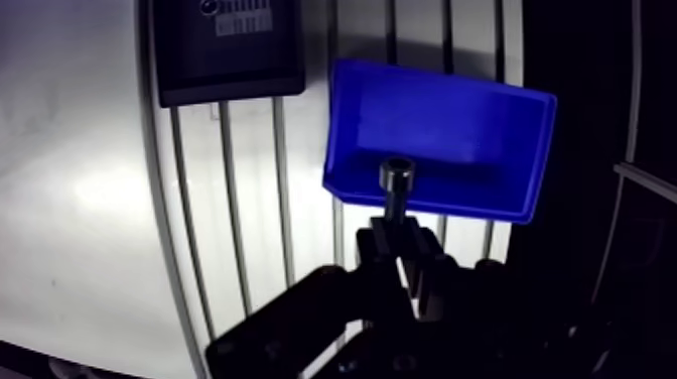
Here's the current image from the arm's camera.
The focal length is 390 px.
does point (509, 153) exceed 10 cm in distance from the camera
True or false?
true
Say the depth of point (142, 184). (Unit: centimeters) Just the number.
35
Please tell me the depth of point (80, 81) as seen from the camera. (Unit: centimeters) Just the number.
32
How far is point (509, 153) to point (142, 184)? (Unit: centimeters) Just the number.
35
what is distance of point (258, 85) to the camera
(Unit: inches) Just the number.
12
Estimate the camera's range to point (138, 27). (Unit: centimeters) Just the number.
30
